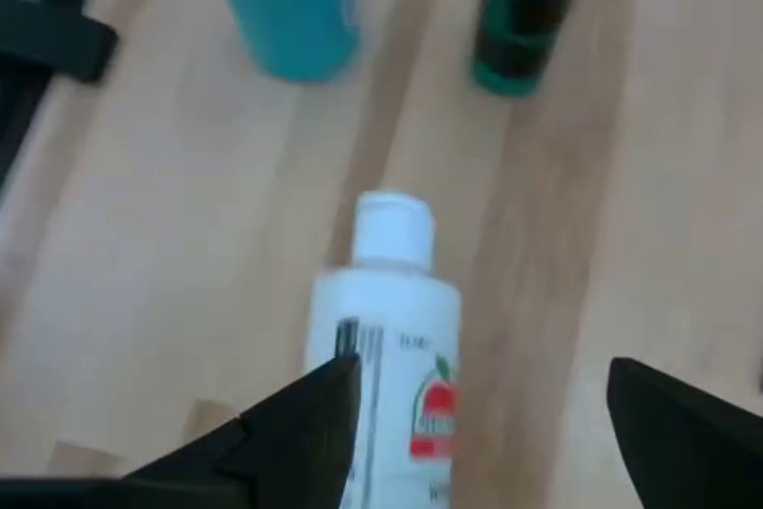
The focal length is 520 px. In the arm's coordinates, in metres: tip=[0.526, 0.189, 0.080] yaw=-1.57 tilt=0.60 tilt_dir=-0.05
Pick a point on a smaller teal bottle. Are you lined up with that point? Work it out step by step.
Smaller teal bottle: at (301, 32)
Where the gripper would land if lowered vertically: (456, 393)
Offset right in the picture ≈ -0.060 m
Offset up in the picture ≈ 0.132 m
Picture right, in the arm's axes = (cos(yaw), sin(yaw)) = (cos(-1.57), sin(-1.57)) = (0.001, -1.000)
Picture up, in the arm's axes = (-sin(yaw), cos(yaw)) = (1.000, 0.001)
Move = offset right × picture right + offset up × picture up = -0.060 × (0.001, -1.000) + 0.132 × (1.000, 0.001) = (0.132, 0.060) m
Goal = tip + move = (0.526, 0.189) + (0.132, 0.060) = (0.658, 0.249) m
Distance to move = √(0.132² + 0.060²) = 0.145 m
Lined up (within 0.02 m)? 0.145 ≥ 0.02, so no
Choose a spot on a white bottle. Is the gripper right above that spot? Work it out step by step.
White bottle: at (385, 310)
Where the gripper would land if lowered vertically: (456, 393)
Offset right in the picture ≈ -0.024 m
Offset up in the picture ≈ 0.022 m
Picture right, in the arm's axes = (cos(yaw), sin(yaw)) = (cos(-1.57), sin(-1.57)) = (0.001, -1.000)
Picture up, in the arm's axes = (-sin(yaw), cos(yaw)) = (1.000, 0.001)
Move = offset right × picture right + offset up × picture up = -0.024 × (0.001, -1.000) + 0.022 × (1.000, 0.001) = (0.022, 0.024) m
Goal = tip + move = (0.526, 0.189) + (0.022, 0.024) = (0.548, 0.213) m
Distance to move = √(0.022² + 0.024²) = 0.033 m
Lined up (within 0.02 m)? 0.033 ≥ 0.02, so no
